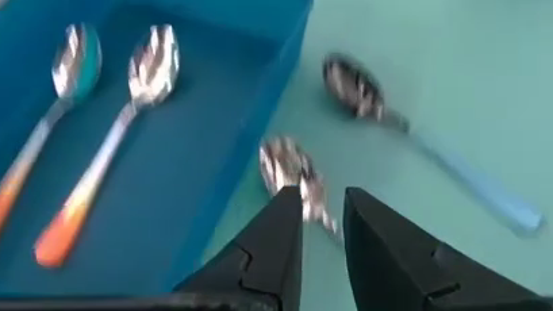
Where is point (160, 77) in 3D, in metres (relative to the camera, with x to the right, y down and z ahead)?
(-0.081, -0.055, 0.305)

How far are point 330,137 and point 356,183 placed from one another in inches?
1.45

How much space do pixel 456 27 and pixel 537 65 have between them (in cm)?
6.6

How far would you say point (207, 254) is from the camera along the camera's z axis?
26.6 cm

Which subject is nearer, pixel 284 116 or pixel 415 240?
pixel 415 240

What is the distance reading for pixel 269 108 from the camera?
0.942 ft

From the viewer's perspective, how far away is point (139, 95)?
0.306 metres

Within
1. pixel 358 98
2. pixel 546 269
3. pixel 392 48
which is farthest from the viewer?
pixel 392 48

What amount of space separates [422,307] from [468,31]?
32.6 cm

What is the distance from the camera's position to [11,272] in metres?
0.261

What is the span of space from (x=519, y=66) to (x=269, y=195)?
21.3 cm

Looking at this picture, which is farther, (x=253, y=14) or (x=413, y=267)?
(x=253, y=14)

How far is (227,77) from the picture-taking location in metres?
0.323

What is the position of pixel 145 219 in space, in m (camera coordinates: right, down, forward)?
(-0.081, 0.039, 0.275)

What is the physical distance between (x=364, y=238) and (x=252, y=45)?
271 millimetres

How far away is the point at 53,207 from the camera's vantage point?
27.8 cm

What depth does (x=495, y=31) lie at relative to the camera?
0.336 metres

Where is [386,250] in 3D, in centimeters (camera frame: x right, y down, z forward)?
(1.8, 1.6, 7.5)

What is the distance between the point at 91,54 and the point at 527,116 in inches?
12.26

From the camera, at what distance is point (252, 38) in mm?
338

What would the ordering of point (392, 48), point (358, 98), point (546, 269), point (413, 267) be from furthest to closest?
1. point (392, 48)
2. point (358, 98)
3. point (546, 269)
4. point (413, 267)

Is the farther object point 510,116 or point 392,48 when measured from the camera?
point 392,48

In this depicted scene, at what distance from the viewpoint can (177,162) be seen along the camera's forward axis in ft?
0.961
